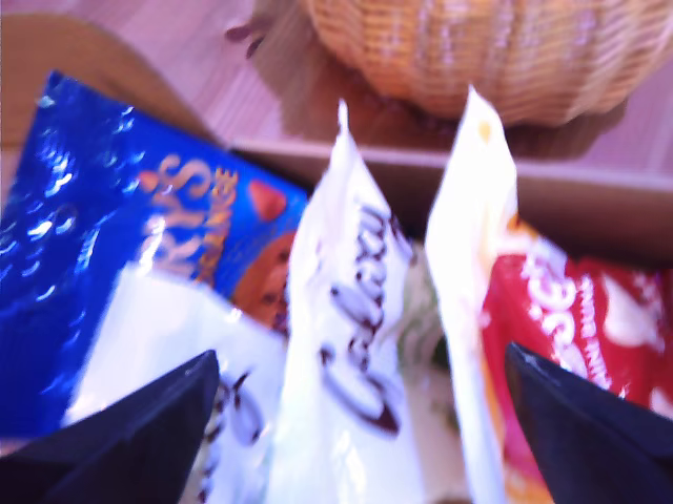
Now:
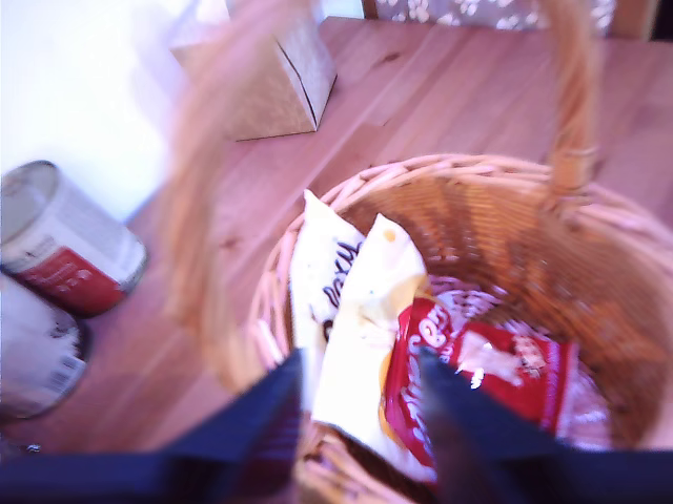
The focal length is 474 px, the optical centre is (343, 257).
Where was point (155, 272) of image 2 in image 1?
out of view
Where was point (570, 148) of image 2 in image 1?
out of view
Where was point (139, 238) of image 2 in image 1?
out of view
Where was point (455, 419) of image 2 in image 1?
on the gripper
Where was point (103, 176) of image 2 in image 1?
out of view
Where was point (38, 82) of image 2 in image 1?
out of view
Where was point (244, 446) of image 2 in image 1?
on the gripper
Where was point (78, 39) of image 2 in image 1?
out of view
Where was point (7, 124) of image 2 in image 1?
out of view
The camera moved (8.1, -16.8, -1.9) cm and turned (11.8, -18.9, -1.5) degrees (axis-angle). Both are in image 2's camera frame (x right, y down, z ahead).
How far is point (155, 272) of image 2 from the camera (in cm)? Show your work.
Match in image 1: out of view, so can't triangulate
Depth by eye ≈ 47.8 cm
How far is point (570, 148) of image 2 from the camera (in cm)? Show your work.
Match in image 1: out of view, so can't triangulate
Depth by eye ≈ 19.4 cm
